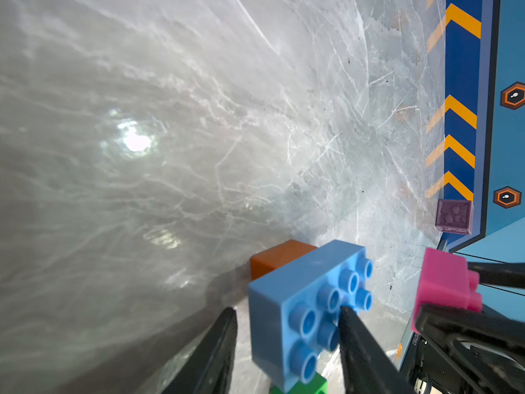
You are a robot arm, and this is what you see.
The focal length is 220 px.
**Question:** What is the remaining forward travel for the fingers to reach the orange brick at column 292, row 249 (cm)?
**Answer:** About 3.1 cm along the axis.

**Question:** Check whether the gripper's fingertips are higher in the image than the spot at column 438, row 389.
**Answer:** Yes.

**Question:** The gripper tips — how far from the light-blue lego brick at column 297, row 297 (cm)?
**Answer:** I'd put it at 2.3 cm.

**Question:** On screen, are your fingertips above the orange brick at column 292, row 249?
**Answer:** No.

